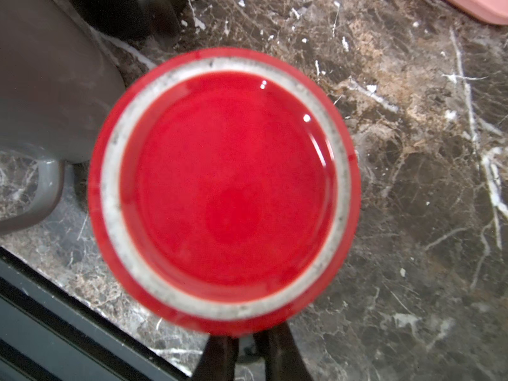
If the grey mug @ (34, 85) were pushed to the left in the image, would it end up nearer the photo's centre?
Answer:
No
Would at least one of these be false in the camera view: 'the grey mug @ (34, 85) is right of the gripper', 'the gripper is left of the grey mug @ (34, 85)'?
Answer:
Yes
